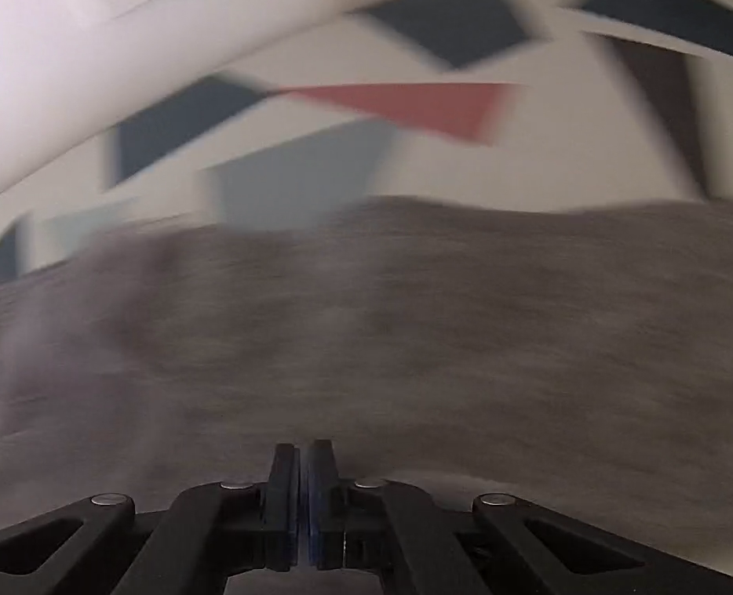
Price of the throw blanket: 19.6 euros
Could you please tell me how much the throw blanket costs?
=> 19.6 euros
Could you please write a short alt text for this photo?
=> Blurry view of a black gripper over a grey-brown surface beside a white area with geometric shapes.
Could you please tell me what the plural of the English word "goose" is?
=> Geese
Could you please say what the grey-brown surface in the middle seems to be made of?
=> Soft fabric, it seems
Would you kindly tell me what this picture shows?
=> It is a motion-blurred view of a closed black gripper in front of a soft-looking grey-brown surface, with a pale area patterned with dark blue, grey and red shapes behind it.
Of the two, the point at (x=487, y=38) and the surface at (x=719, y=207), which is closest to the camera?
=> surface at (x=719, y=207)
